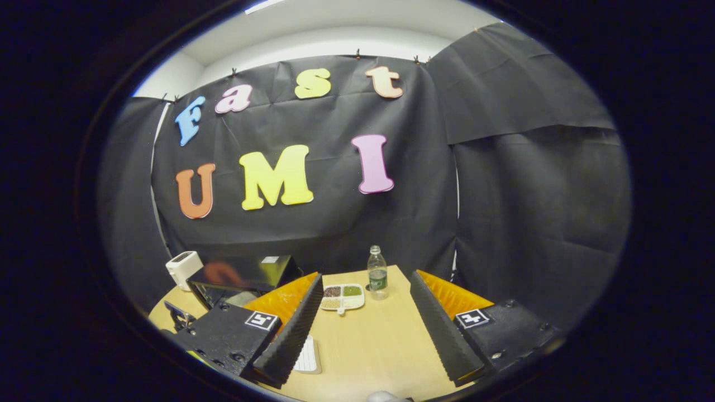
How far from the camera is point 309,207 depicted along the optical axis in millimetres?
760

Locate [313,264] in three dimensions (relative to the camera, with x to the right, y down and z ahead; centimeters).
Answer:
(-21.8, 32.0, 78.1)

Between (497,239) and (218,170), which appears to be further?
(218,170)

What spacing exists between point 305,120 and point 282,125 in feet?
0.367

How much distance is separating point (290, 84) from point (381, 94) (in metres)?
0.489

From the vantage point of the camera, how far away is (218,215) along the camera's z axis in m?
0.681

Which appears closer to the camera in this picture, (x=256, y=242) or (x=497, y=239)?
(x=497, y=239)

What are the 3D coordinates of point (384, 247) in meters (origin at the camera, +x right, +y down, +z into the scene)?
(0.111, 0.223, 0.810)

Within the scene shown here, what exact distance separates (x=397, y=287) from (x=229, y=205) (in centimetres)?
83.6

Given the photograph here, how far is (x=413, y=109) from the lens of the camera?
2.488ft

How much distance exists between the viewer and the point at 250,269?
0.427 m

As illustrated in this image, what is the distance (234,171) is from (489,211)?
1.145 metres

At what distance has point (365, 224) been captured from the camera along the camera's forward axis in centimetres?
79.2

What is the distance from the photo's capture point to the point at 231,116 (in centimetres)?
65.0

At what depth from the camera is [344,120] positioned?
749 mm

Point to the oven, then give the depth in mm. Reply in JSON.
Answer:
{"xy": [240, 276], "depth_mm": 375}

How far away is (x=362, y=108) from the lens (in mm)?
743
